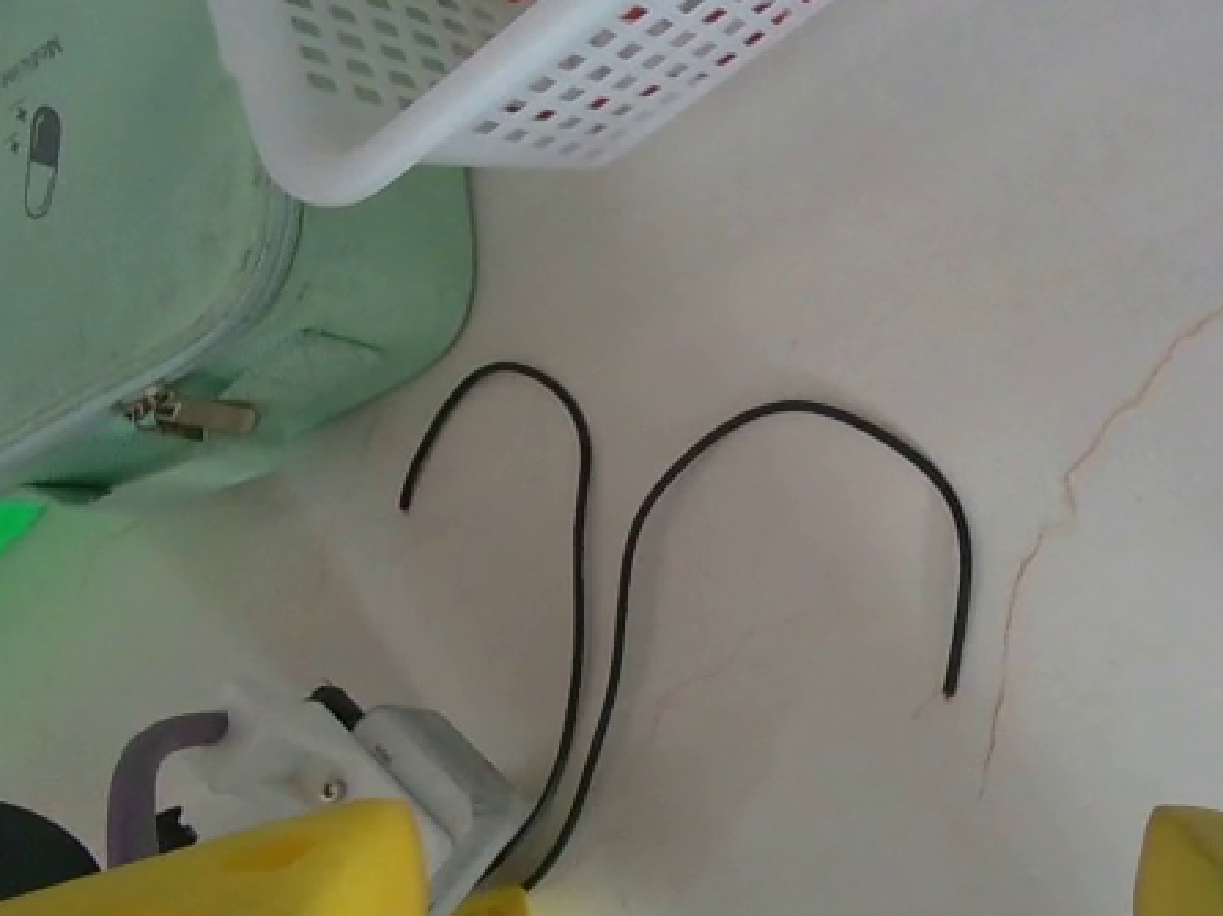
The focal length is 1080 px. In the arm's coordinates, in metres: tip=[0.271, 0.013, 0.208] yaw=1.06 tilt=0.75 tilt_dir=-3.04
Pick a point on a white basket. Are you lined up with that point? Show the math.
White basket: at (377, 50)
Going straight down, the gripper lands at: (1152, 696)
Error right in the image: about -0.205 m
Error up in the image: about 0.188 m
Image right, in the arm's axes = (cos(yaw), sin(yaw)) = (cos(1.06), sin(1.06)) = (0.489, 0.872)
Image up, in the arm's axes = (-sin(yaw), cos(yaw)) = (-0.872, 0.489)
Move = error right * image right + error up * image up = -0.205 * (0.489, 0.872) + 0.188 * (-0.872, 0.489) = (-0.264, -0.087) m
New position = tip + move = (0.271, 0.013) + (-0.264, -0.087) = (0.007, -0.074) m
Length of the move = sqrt((-0.264)^2 + (-0.087)^2) = 0.278 m
Lined up (within 0.02 m)? 0.278 >= 0.02, so no
